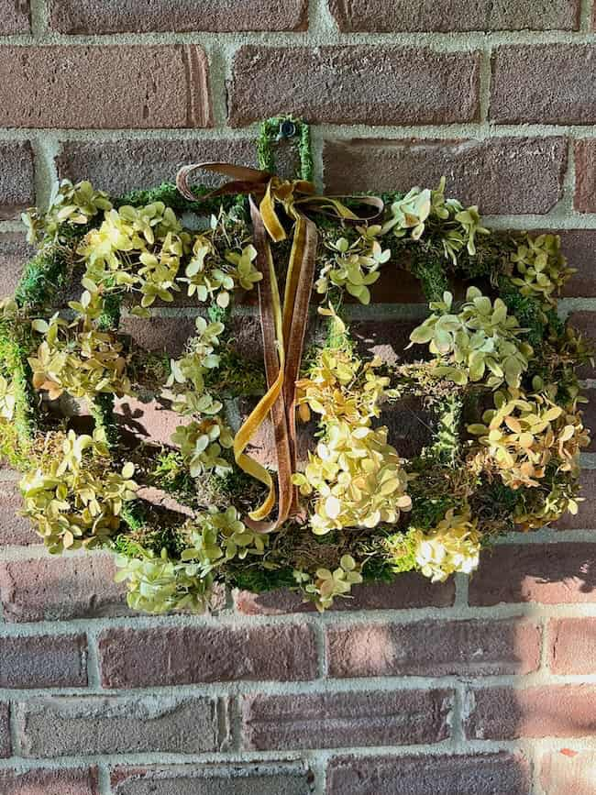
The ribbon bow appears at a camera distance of 0.775 meters.
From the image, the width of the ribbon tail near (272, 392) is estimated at 0.016 meters.
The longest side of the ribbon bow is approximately 0.269 meters.
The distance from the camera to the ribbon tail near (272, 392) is 0.759 meters.
